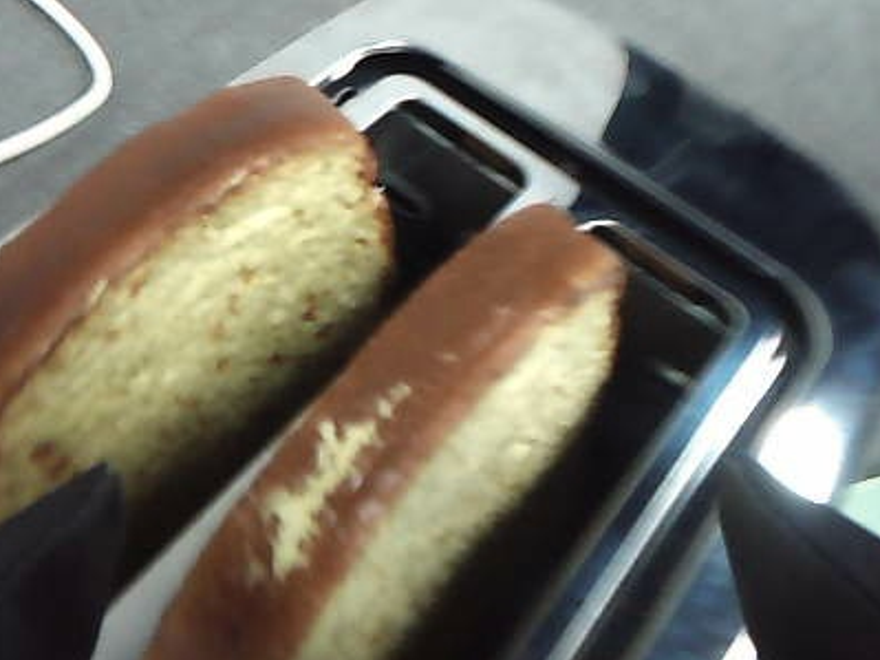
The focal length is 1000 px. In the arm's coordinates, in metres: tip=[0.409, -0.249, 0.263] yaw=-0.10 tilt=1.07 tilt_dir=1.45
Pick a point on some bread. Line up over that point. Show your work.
Bread: at (468, 389)
Where the gripper would land: (425, 562)
Error right in the image ≈ 0.005 m
Error up in the image ≈ 0.020 m
Image right, in the arm's axes = (cos(yaw), sin(yaw)) = (cos(-0.10), sin(-0.10)) = (0.995, -0.100)
Image up, in the arm's axes = (-sin(yaw), cos(yaw)) = (0.100, 0.995)
Move = error right * image right + error up * image up = 0.005 * (0.995, -0.100) + 0.020 * (0.100, 0.995) = (0.007, 0.019) m
Target = tip + move = (0.409, -0.249) + (0.007, 0.019) = (0.416, -0.230) m
Distance to move = sqrt(0.007^2 + 0.019^2) = 0.02025 m
Lined up before moving (within 0.02 m)? 0.02025 >= 0.02, so no
